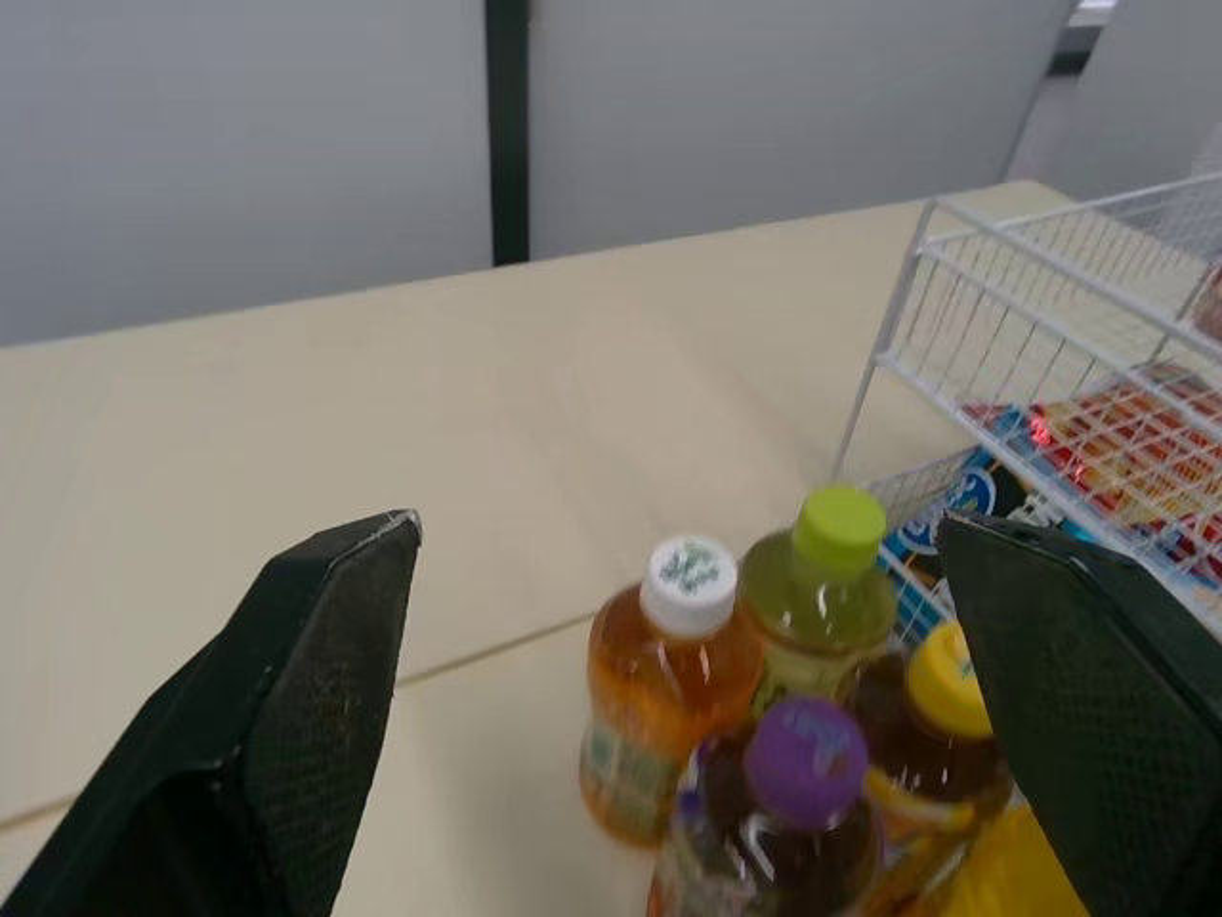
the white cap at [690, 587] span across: 29 millimeters
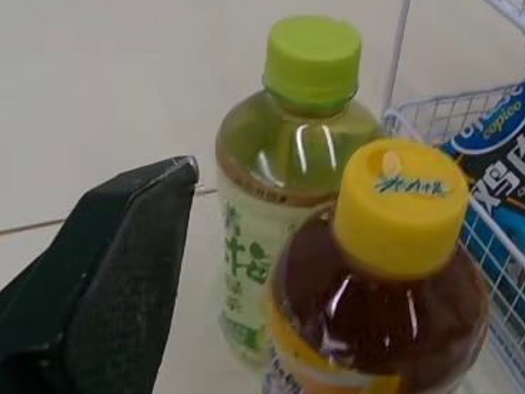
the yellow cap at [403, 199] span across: 28 millimeters
